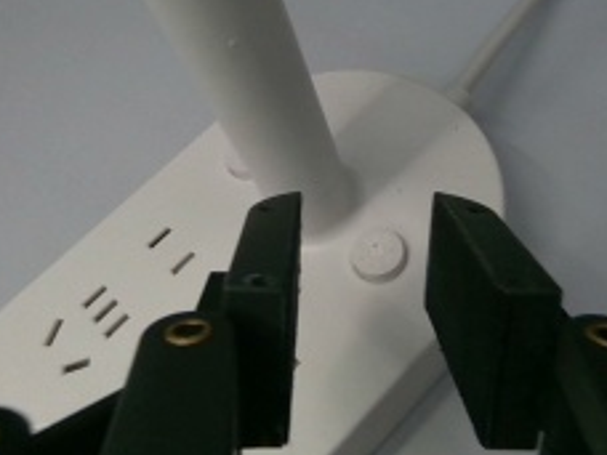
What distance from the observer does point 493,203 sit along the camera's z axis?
14.6 centimetres

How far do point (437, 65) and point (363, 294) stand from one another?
0.106 meters

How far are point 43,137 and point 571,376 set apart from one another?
24.0cm

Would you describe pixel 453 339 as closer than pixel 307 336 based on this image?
Yes

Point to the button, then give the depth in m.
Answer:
[379,251], 0.144 m

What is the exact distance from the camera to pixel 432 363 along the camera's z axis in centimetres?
14.2

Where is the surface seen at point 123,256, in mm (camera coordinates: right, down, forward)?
(-52, 8, 168)

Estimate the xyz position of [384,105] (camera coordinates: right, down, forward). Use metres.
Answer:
(0.024, -0.036, 0.170)

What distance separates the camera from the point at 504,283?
7.2 centimetres

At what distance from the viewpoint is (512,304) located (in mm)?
70

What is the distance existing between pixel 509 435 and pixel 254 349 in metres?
0.036

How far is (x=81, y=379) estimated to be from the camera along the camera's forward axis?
0.501 ft

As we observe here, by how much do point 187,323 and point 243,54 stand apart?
2.05 inches

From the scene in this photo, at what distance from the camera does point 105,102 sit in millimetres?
250

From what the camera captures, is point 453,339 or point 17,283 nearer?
point 453,339

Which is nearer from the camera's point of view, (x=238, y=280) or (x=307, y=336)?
(x=238, y=280)

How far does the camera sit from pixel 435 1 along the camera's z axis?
22.4 cm

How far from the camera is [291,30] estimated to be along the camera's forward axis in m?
0.108
